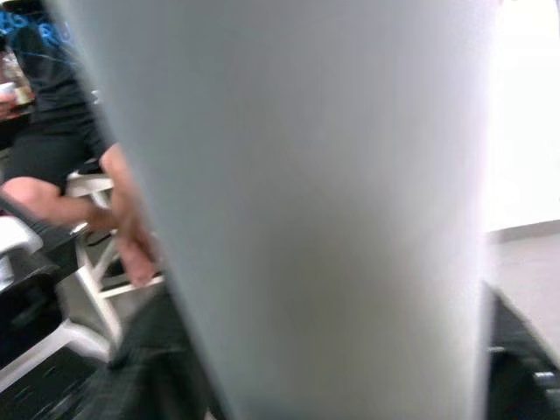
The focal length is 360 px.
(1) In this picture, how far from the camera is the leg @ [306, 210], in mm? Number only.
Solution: 49
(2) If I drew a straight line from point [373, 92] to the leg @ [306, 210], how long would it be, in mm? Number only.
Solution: 18
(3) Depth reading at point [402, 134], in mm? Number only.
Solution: 47
